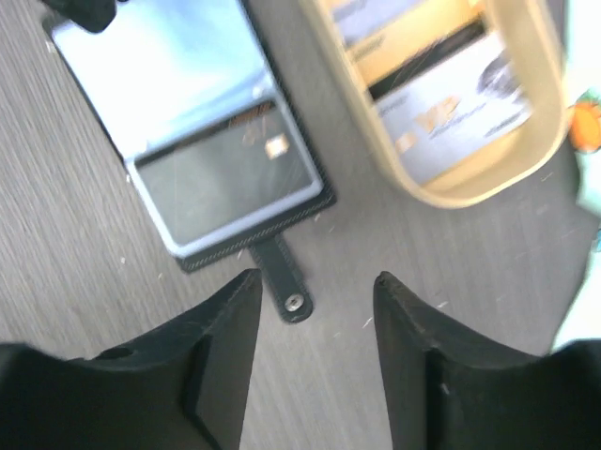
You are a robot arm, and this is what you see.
[request] What's the distance between pixel (460, 295) and pixel (58, 261), in centimetres?
[reply] 25.1 cm
[request] Which of the dark grey credit card at (230, 183) and pixel (598, 346) is at the greater distance from the camera?
[reply] The dark grey credit card at (230, 183)
[request] What's the depth of pixel (460, 295) in this frame, in centimetres?
[reply] 26.3 cm
[request] Camera-to-pixel (288, 71) range, in centimetres?
[reply] 23.4 cm
[request] Tell me the distance between the camera and pixel (475, 128). Report lengths in centimetres.
[reply] 23.2 cm
[request] Check: pixel (492, 304) nearer than 12 cm to camera?
[reply] No
